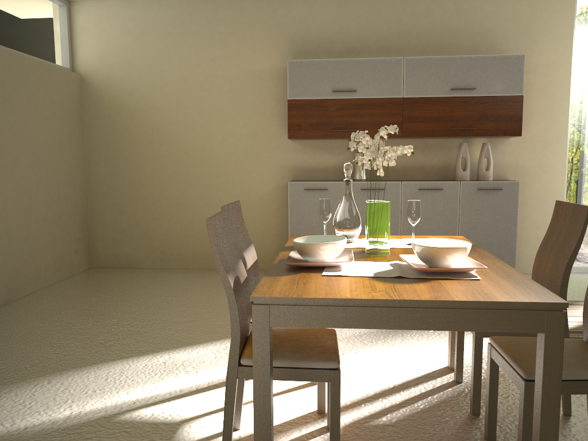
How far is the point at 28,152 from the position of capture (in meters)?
4.75

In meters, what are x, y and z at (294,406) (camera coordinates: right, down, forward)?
(0.00, 0.94, 2.57)

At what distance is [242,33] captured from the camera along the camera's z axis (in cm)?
548

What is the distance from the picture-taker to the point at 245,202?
18.7 feet

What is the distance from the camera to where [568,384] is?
5.99 ft

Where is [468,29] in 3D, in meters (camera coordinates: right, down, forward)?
(1.81, -1.97, 5.26)

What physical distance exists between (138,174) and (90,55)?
55.8 inches

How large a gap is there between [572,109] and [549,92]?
35 cm

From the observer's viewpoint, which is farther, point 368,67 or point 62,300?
point 368,67

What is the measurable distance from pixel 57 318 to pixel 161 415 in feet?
6.56

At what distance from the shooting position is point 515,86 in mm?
4956

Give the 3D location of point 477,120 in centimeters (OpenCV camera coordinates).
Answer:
(181, -98, 503)

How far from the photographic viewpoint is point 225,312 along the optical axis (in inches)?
165

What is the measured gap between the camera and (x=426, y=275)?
194 centimetres

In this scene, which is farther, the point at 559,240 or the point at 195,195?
the point at 195,195

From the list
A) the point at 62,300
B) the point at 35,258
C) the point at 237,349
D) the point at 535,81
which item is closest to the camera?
the point at 237,349

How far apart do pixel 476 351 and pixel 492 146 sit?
11.4ft

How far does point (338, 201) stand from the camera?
207 inches

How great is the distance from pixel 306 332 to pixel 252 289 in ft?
1.66

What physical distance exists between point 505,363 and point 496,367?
0.19m

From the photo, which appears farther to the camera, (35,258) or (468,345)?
(35,258)

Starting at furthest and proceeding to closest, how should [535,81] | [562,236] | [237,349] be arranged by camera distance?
[535,81] → [562,236] → [237,349]

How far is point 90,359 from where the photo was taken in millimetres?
3204
